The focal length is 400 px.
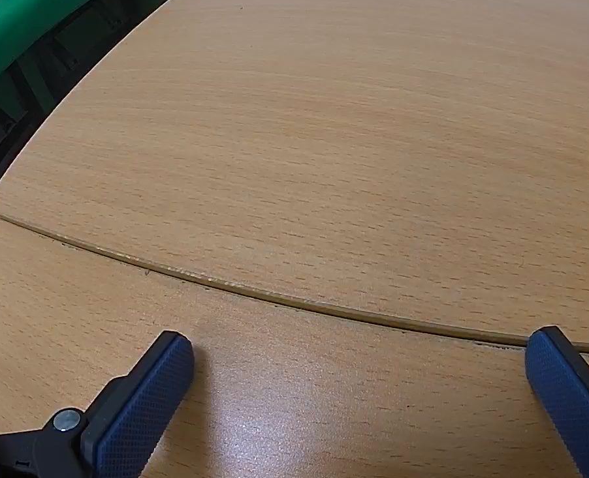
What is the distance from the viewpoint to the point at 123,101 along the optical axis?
0.678 ft

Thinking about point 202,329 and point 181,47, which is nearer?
point 202,329

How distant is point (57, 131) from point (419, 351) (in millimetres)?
223

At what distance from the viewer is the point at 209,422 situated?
11.0 cm

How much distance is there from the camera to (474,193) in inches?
5.47

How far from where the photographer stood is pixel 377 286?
0.126 meters

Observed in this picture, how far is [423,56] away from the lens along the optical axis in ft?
0.631

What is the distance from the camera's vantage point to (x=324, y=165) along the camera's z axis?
0.514 feet

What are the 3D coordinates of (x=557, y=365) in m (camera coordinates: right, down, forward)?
(0.065, 0.034, 0.083)

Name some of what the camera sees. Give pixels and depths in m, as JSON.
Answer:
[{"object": "wooden desk", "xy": [357, 104], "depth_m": 0.175}]

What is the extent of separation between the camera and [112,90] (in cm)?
21.6

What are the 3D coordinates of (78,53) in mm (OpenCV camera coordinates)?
(-520, -412, 765)

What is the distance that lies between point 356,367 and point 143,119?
0.160 metres

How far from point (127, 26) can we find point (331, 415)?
1.077 meters

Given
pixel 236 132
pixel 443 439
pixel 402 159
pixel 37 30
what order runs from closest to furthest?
pixel 443 439
pixel 402 159
pixel 236 132
pixel 37 30

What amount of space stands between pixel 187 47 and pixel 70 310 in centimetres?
17.5

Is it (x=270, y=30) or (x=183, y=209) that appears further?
(x=270, y=30)

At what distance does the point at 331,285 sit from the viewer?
0.420 feet
